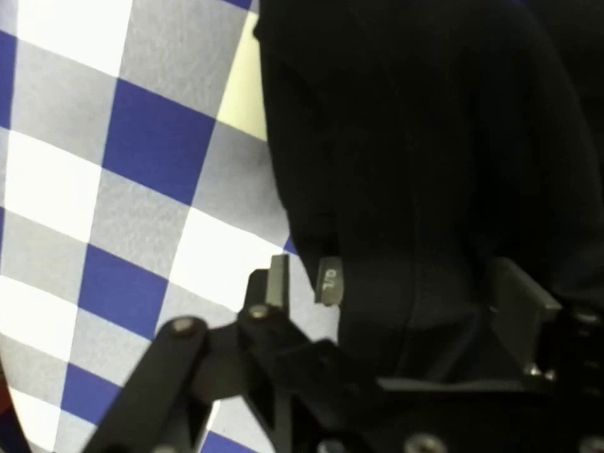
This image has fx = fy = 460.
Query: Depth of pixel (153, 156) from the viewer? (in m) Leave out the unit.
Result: 0.188
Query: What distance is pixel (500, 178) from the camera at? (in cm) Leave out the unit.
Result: 15.0
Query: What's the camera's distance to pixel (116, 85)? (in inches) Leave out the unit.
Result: 7.0
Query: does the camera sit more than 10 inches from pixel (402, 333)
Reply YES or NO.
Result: NO
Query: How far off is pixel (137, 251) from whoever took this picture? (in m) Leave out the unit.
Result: 0.209
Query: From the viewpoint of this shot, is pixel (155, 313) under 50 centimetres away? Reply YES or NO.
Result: YES
